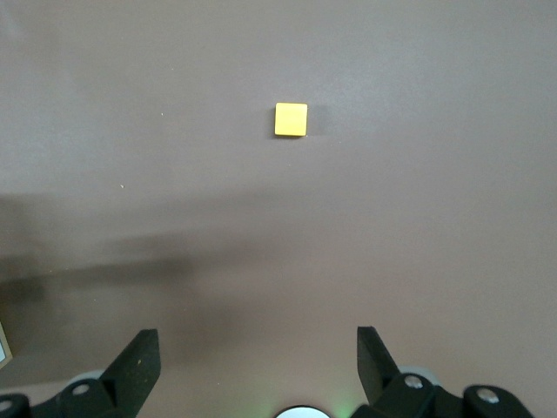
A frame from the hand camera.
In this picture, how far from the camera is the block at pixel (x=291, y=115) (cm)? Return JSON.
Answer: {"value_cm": 54.2}
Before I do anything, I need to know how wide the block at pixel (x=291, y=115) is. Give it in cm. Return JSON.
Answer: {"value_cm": 5.1}
